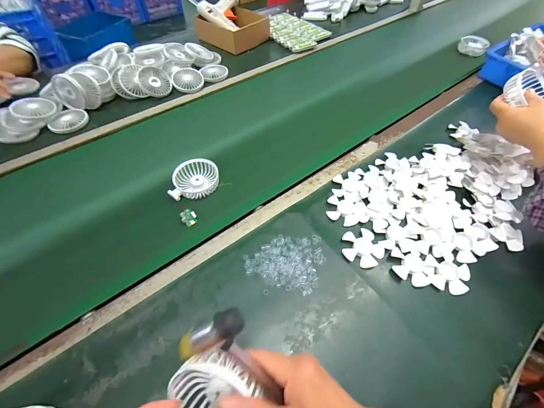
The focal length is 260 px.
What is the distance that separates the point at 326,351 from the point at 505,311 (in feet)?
0.951

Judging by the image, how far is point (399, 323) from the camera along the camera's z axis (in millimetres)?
397

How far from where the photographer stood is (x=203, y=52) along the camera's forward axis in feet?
2.613

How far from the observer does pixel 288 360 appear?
0.742ft

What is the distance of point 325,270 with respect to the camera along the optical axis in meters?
0.432

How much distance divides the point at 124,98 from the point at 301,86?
497 mm

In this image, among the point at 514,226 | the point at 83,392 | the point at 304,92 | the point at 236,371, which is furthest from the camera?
the point at 304,92

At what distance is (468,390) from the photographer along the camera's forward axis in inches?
13.56

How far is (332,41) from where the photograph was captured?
35.31 inches

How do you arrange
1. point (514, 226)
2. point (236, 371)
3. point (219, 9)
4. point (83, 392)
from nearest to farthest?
point (236, 371) < point (83, 392) < point (514, 226) < point (219, 9)

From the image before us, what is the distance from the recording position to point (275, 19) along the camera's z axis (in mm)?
981

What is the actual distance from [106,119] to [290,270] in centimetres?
61.5

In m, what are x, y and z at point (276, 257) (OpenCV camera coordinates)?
(0.007, 0.091, 0.442)

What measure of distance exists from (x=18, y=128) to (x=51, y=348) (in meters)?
0.525

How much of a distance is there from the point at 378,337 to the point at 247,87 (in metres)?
0.680

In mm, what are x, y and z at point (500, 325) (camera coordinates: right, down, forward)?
(344, 183, 393)

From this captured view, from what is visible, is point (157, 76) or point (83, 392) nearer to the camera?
point (83, 392)

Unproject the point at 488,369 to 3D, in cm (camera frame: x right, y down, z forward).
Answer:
(29.7, 22.7, 35.8)

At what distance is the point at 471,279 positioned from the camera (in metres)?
0.430

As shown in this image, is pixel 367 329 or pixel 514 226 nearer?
pixel 367 329

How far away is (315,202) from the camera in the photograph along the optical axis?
51.4cm

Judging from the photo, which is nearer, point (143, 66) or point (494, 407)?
point (494, 407)

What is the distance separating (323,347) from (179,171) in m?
0.412
